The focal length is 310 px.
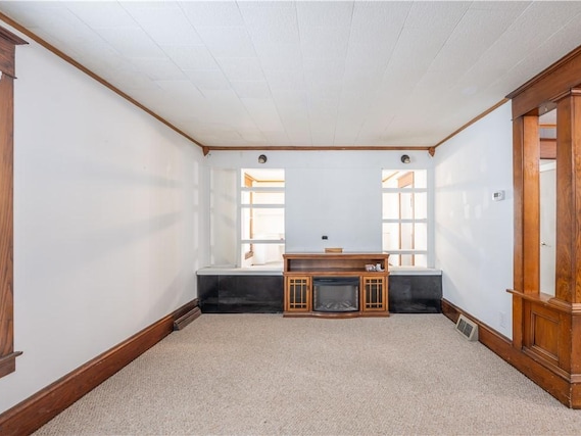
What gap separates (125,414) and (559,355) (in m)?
3.26

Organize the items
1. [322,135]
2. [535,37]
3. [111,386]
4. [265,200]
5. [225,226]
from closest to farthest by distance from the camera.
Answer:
[535,37] → [111,386] → [322,135] → [225,226] → [265,200]

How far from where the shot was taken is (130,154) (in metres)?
3.07

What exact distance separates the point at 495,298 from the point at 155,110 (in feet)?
13.6

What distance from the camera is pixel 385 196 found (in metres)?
8.17

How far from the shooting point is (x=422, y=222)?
4.98m

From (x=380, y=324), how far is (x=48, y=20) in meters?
4.37

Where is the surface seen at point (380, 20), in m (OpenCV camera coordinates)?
(0.53, -1.17, 1.82)

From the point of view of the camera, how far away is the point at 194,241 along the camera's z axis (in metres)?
4.66

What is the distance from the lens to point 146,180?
133 inches

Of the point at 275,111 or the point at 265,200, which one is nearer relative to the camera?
the point at 275,111

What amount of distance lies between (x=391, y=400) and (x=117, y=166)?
3.06m

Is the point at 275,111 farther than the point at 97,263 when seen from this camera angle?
Yes

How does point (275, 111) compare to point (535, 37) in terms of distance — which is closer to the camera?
point (535, 37)

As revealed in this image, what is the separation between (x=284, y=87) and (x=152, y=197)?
191cm

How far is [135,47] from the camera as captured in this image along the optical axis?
2.15 metres

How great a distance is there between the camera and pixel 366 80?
8.49 ft

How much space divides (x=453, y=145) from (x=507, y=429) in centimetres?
332

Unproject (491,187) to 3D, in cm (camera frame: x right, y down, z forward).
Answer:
(214, -33, 324)

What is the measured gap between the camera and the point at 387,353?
125 inches

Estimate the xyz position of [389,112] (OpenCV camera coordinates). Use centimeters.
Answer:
(109, -116, 338)

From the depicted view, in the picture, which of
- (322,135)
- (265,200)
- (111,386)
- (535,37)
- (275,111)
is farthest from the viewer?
(265,200)

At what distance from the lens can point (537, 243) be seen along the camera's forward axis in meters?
2.75
